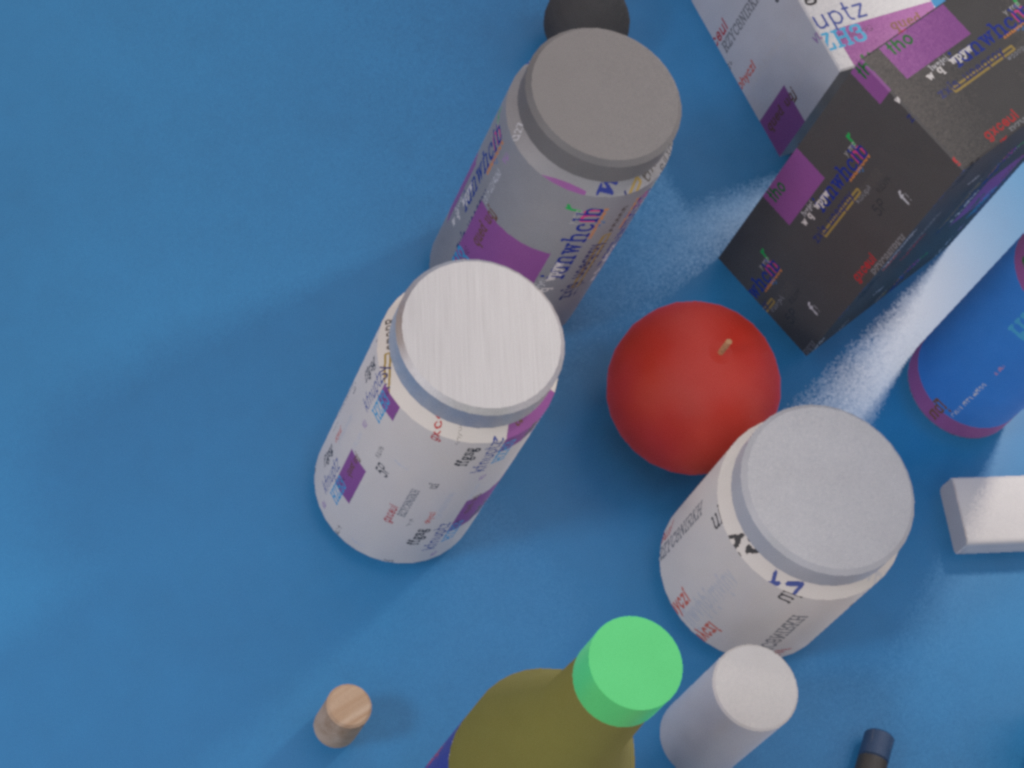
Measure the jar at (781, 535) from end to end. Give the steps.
Actual size ≈ 11.6 cm
Edge pixels: (690, 627), (882, 435)
Size in pixels = sqrt((882 - 690)^2 + (627 - 435)^2) = 272 px
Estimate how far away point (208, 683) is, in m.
0.92
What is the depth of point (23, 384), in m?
0.95
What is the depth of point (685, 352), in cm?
96.5
